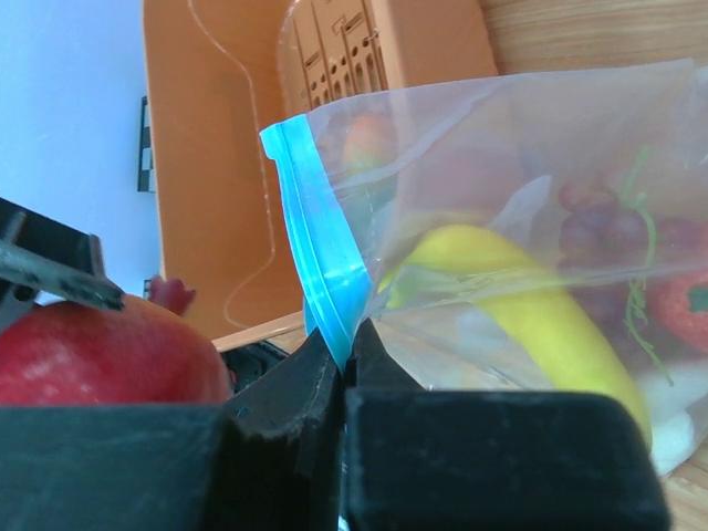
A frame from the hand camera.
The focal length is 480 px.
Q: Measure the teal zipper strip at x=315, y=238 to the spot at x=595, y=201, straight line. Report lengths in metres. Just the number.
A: 0.217
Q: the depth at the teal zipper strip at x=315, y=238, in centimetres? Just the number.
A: 11.7
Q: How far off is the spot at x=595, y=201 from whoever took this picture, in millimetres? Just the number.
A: 271
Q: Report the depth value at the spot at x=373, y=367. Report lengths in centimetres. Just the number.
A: 9.8
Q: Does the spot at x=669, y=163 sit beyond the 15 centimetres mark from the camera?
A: Yep
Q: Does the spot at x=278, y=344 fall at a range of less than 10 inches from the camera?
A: Nope
